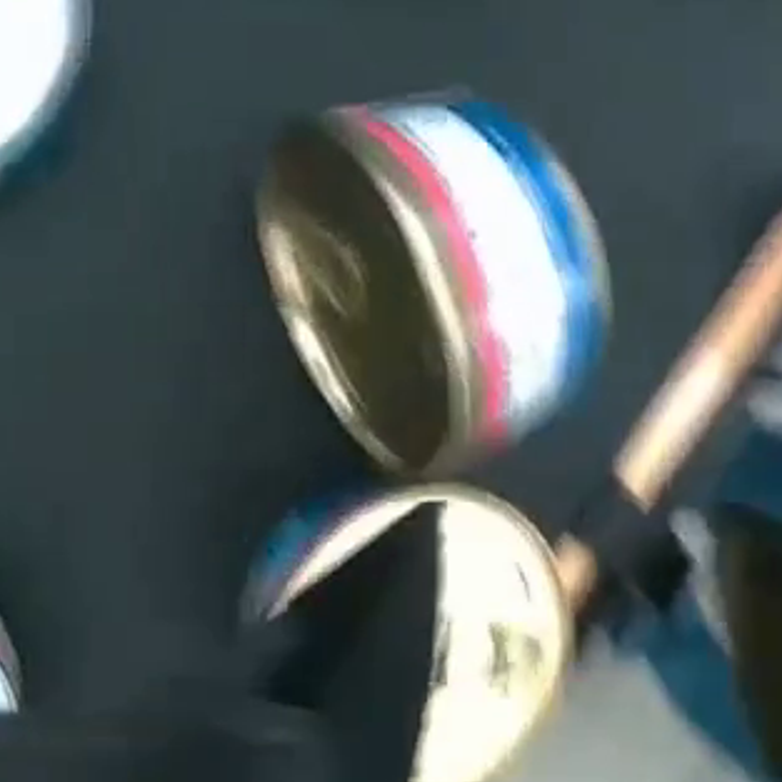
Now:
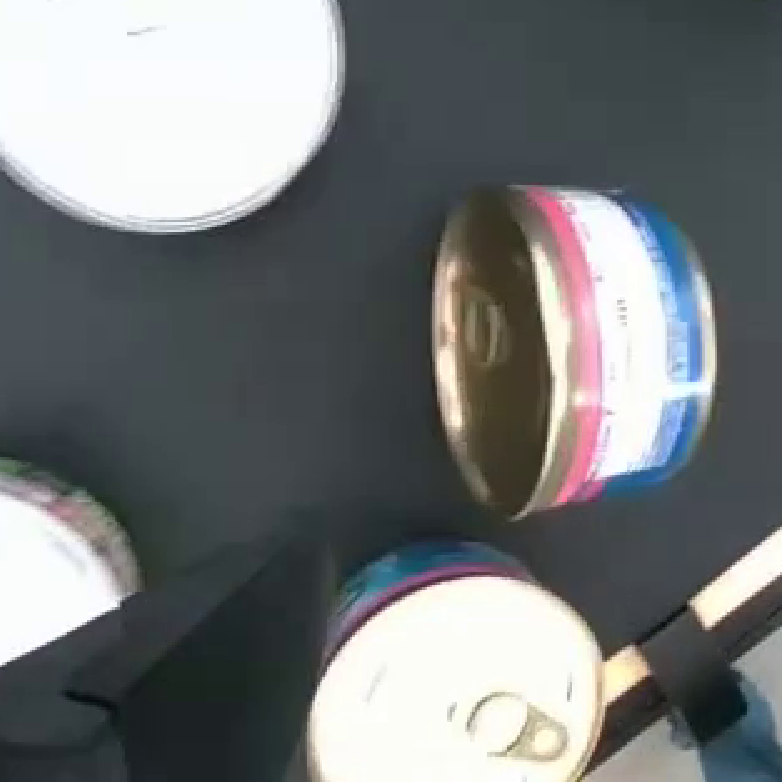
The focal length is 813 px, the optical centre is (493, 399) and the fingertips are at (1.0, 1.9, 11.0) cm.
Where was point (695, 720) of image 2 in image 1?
[651, 587]
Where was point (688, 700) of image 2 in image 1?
[639, 568]
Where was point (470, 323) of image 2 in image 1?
[321, 274]
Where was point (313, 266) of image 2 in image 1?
[110, 225]
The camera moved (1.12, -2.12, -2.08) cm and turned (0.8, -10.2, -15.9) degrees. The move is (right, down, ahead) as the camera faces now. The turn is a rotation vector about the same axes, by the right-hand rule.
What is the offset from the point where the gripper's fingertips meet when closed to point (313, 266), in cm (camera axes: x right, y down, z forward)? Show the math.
Same point in image 1: (110, 225)
Lens distortion: small
Corrected for the turn = (110, 225) rotated by (-0.8, 10.2, 15.9) degrees = (329, 174)
Shift in y = 174 - 266 = -92 px
Pixels from centre = 174 - 399 = -225 px
Depth = (focal length · move down - pixels from centre · move ahead) / shift = (813 · (-2.12) - (-225) · (-2.08)) / (-92) = (-1723.56 - 468) / (-92) = -2191.56 / (-92) = 23.8 cm
Right of the camera = (x - centre x) · depth / focal length = (313 - 493) · 23.8 / 813 = -5.3 cm
Down from the camera = (y - centre y) · depth / focal length = (266 - 399) · 23.8 / 813 = -3.9 cm
Offset = (right, down, depth) - fingertips = (-5.3, -3.9, 23.8) - (1.0, 1.9, 11.0) = (-6.3, -5.8, 12.8) cm
Between the fingers? no
